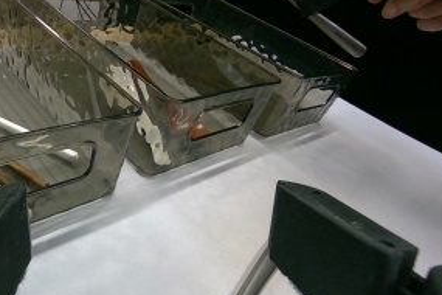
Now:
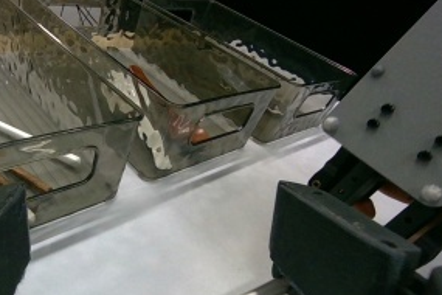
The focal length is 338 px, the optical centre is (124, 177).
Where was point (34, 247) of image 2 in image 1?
[33, 244]
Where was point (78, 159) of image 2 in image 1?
[76, 154]
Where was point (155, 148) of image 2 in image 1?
[154, 143]
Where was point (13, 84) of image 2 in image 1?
[10, 78]
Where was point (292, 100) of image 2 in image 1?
[293, 93]
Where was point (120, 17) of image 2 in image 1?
[119, 11]
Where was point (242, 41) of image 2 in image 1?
[242, 36]
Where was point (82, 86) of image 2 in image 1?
[81, 80]
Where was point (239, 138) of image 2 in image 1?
[239, 134]
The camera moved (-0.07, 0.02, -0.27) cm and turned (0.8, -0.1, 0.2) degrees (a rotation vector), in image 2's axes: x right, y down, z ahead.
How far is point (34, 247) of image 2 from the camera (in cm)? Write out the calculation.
Same point in image 1: (33, 244)
Lens distortion: small
Corrected for the turn = (33, 244) rotated by (-0.8, 0.1, -0.2) degrees = (34, 249)
Shift in y = 249 - 247 = 2 px, too small to triangulate
Estimated depth ≈ 21.7 cm
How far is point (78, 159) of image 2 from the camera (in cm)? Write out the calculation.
Same point in image 1: (76, 154)
Lens distortion: small
Corrected for the turn = (76, 154) rotated by (-0.8, 0.1, -0.2) degrees = (77, 159)
Shift in x = 77 - 78 = -1 px, too small to triangulate
Estimated depth ≈ 27.8 cm
